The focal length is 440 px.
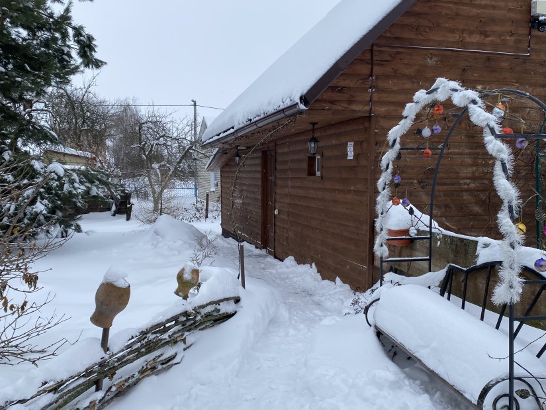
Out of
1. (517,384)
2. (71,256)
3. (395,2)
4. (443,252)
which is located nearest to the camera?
(517,384)

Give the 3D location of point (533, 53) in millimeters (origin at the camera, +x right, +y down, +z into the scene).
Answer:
(4018, -2329, 6886)

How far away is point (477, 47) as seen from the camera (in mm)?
6623

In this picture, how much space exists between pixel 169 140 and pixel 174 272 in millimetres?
16781

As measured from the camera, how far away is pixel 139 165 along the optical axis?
28.0 meters

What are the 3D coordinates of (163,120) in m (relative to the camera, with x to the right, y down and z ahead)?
(-6.11, -4.67, 25.00)

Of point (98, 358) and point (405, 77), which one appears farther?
point (405, 77)

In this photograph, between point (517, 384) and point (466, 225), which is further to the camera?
point (466, 225)

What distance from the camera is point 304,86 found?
227 inches

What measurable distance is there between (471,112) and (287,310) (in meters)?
3.63

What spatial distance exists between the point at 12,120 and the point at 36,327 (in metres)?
6.23

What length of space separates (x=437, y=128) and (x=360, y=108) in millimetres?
1825

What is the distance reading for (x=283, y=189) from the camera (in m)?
9.71

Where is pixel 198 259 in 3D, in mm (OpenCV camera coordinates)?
(-1351, 995, 8033)

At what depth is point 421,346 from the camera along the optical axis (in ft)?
11.3

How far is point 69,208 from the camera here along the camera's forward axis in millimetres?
9313

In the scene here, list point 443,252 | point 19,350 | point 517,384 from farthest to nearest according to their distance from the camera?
point 443,252 > point 19,350 > point 517,384

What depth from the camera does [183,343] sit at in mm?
3897

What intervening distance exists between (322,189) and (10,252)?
529cm

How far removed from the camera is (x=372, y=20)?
593 centimetres

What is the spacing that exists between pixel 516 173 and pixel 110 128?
22.6 m

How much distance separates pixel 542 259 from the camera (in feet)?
8.44

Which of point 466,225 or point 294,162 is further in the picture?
point 294,162
